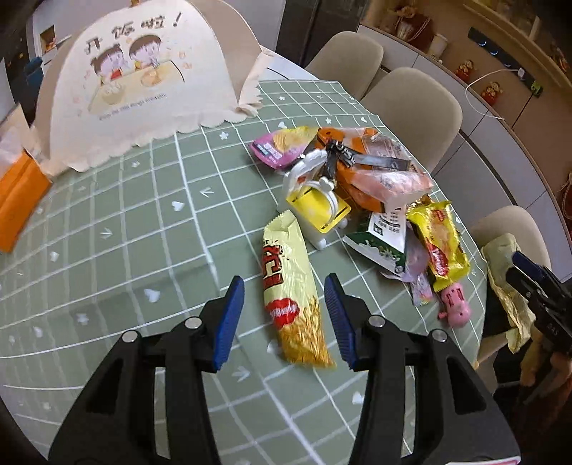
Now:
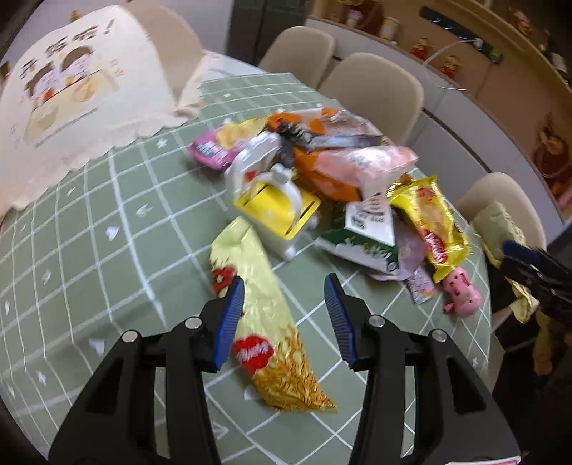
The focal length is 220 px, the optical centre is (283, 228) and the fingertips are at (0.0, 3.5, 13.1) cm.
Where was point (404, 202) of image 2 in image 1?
[420, 219]
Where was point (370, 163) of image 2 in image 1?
[394, 185]
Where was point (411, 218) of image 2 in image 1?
[423, 233]
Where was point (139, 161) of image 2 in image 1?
[204, 148]
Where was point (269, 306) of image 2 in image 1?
[302, 280]
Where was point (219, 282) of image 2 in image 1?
[268, 255]
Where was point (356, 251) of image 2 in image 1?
[372, 251]
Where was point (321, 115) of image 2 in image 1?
[363, 134]
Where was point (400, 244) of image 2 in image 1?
[409, 253]
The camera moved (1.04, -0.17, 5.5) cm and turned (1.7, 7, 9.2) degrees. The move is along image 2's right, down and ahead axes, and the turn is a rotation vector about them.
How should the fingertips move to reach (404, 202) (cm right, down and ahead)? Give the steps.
Match in image 1: (420, 219)
Lens distortion: too large to triangulate
Estimated depth ≈ 21.3 cm
Right of the camera ≈ 13.3 cm
Down from the camera ≈ -2.9 cm
Offset = (right, down, depth) - fingertips = (13.3, -2.9, 21.3) - (0.0, 3.5, 13.1) = (13.3, -6.4, 8.2) cm
Between the fingers? no
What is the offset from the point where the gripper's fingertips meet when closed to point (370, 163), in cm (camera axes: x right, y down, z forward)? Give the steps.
Match in image 1: (394, 185)
Lens distortion: too large to triangulate
Estimated depth ≈ 17.1 cm
Right of the camera ≈ 7.4 cm
Down from the camera ≈ -5.5 cm
Offset = (right, down, depth) - fingertips = (7.4, -5.5, 17.1) - (0.0, 3.5, 13.1) = (7.4, -9.0, 4.0) cm
Between the fingers? no
